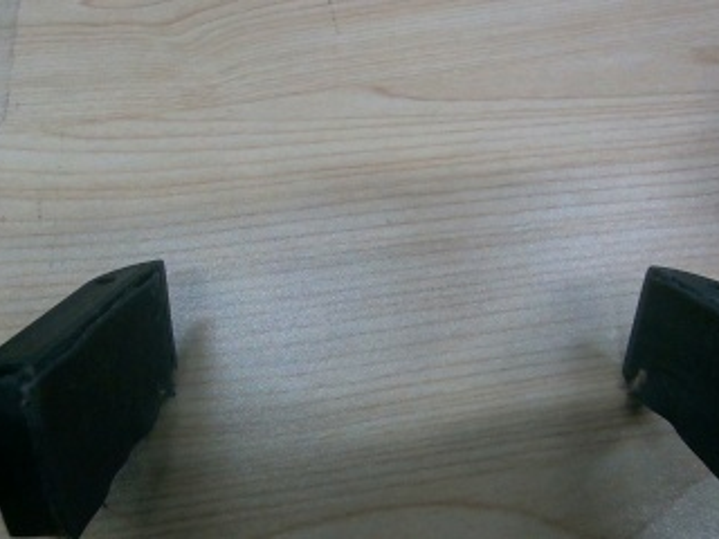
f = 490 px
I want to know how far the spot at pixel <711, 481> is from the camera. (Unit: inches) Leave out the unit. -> 4.9
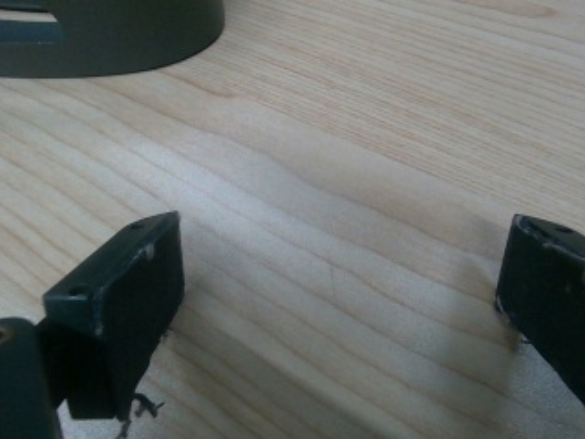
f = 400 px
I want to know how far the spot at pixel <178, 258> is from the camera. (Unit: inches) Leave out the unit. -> 3.5
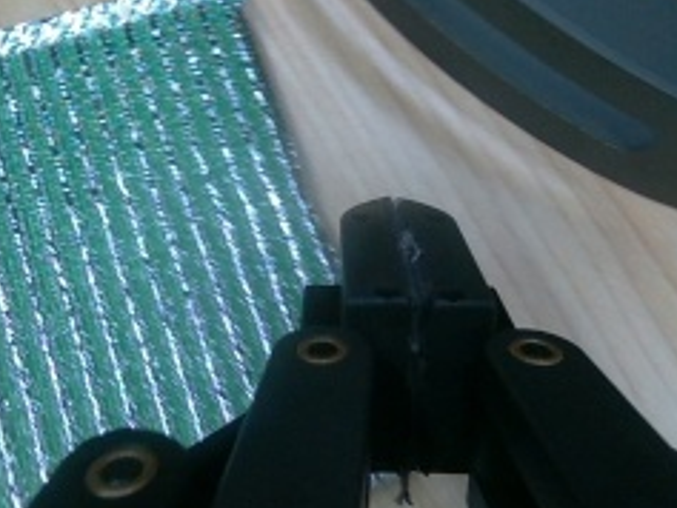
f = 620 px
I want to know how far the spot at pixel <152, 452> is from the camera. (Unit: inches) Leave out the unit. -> 2.4
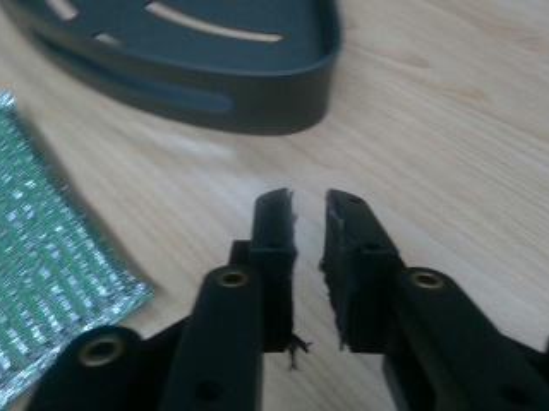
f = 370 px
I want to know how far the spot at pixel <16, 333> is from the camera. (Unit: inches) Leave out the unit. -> 5.2
